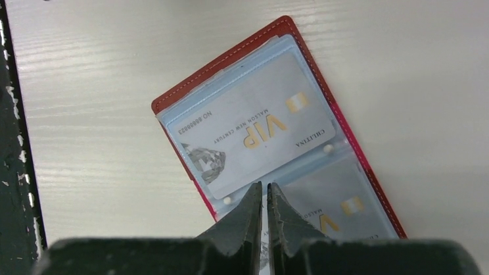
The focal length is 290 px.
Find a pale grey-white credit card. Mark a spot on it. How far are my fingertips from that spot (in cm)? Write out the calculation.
Where the fingertips would meet: at (263, 187), depth ~ 15.0 cm
Pale grey-white credit card: at (261, 122), depth ~ 17.0 cm
Ahead = object depth - fingertip depth = 17.0 - 15.0 = 2.0 cm
Right of the fingertips ~ -0.2 cm
Down from the fingertips ~ -3.7 cm
Straight-line distance = sqrt(ahead**2 + right**2 + down**2) = sqrt(2.0**2 + (-0.2)**2 + (-3.7)**2) = 4.2 cm
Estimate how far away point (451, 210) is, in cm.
16.2
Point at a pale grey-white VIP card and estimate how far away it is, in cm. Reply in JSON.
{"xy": [330, 195], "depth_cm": 16.6}
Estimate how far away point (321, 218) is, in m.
0.168
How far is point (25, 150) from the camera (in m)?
0.213
